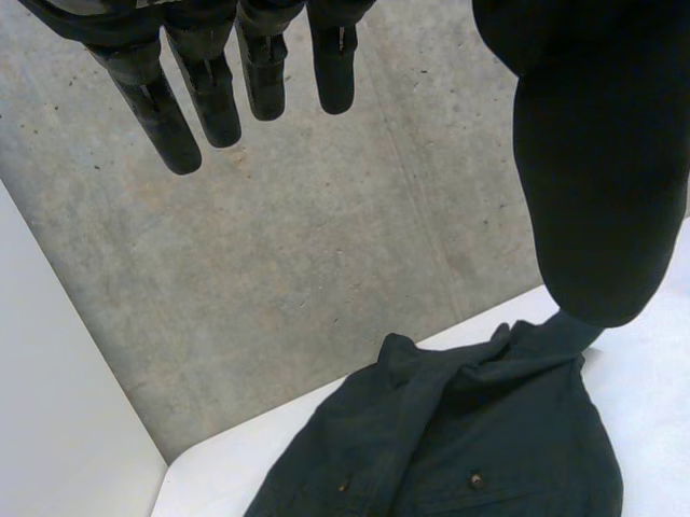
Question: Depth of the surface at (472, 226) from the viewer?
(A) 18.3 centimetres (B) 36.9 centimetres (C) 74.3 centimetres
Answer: (C)

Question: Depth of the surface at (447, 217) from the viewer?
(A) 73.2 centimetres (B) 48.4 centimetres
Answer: (A)

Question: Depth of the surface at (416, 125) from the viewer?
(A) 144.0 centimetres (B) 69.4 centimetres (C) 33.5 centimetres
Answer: (B)

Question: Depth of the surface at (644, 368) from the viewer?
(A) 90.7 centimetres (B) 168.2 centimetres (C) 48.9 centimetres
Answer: (C)

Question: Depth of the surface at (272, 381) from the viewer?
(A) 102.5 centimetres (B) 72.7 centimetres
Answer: (B)

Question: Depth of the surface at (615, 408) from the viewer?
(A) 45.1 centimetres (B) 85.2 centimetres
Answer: (A)

